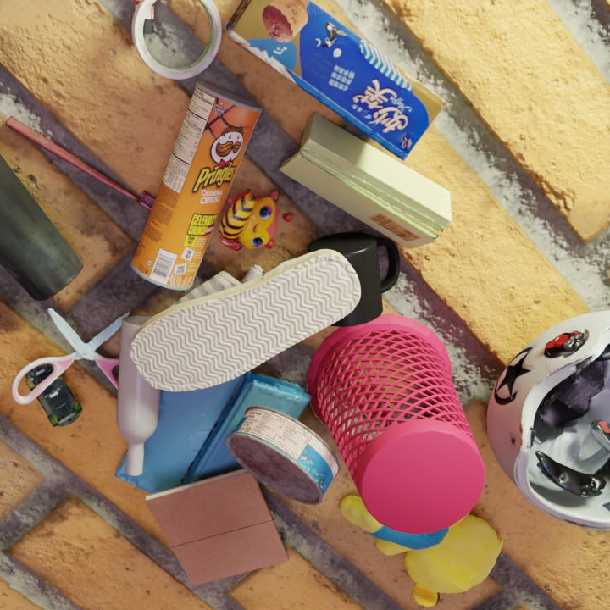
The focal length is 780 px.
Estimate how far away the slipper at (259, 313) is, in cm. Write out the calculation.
Edges: (135, 366), (359, 281)
Real size across the line of sight ≈ 27.0 cm
Size in pixels = √((359 - 135)² + (366 - 281)²) = 240 px
Depth = focal length × real size / size in pixels = 780 × 27.0 / 240 = 87.8 cm
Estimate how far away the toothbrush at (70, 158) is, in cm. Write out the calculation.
Edges: (6, 119), (152, 204)
Real size across the line of sight ≈ 19.0 cm
Size in pixels = √((152 - 6)² + (204 - 119)²) = 169 px
Depth = focal length × real size / size in pixels = 780 × 19.0 / 169 = 87.7 cm
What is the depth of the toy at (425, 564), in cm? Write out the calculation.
Edges: (344, 496), (436, 604)
Real size across the line of sight ≈ 18.9 cm
Size in pixels = √((436 - 344)² + (604 - 496)²) = 142 px
Depth = focal length × real size / size in pixels = 780 × 18.9 / 142 = 103.8 cm
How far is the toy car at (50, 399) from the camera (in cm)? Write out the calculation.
Edges: (36, 367), (71, 423)
Real size across the line of sight ≈ 8.3 cm
Size in pixels = √((71 - 36)² + (423 - 367)²) = 66 px
Depth = focal length × real size / size in pixels = 780 × 8.3 / 66 = 98.1 cm
